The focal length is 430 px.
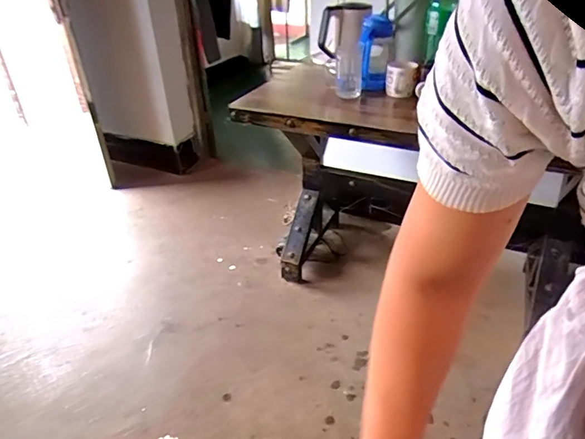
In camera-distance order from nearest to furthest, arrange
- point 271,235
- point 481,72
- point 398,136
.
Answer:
point 481,72
point 398,136
point 271,235

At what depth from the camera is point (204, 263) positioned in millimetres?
1861

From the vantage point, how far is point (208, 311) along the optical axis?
1616mm

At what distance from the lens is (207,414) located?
4.156ft

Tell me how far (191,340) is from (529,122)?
1.414 meters

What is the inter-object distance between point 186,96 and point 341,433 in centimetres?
181.5

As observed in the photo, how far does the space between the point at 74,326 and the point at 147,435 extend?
563 millimetres

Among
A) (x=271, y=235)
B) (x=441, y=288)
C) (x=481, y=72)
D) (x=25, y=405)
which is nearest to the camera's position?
(x=481, y=72)

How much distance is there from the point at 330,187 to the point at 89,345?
47.45 inches

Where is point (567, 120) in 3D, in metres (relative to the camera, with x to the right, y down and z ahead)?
(0.154, -0.056, 0.240)

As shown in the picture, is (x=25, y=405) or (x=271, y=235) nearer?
(x=25, y=405)

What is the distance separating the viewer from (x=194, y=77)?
7.797 ft

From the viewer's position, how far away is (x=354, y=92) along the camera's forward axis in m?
1.342

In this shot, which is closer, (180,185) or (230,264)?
(230,264)

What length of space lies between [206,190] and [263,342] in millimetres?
1186

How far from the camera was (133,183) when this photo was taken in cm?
239.3

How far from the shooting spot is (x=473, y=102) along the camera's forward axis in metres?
0.270

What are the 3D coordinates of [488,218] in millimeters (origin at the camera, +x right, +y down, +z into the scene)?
(156, -1, 340)

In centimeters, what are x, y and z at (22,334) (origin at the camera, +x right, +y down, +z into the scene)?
(-96.0, 40.9, 152.5)

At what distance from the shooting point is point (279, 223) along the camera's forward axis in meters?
2.097

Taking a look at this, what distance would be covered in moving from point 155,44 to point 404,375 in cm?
193.0

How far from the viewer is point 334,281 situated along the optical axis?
1.722m

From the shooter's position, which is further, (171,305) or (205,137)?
(205,137)
